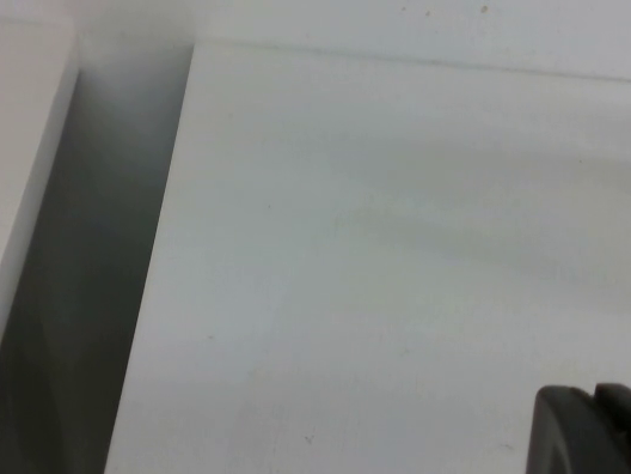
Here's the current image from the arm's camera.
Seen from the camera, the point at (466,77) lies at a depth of 23.3 inches.
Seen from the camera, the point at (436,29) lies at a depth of 22.8 inches.
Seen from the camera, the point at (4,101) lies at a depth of 19.2 inches.
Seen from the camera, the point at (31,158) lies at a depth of 17.5 inches.
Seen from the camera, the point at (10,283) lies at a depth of 15.2 inches.
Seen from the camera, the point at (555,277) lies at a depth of 15.8 inches.
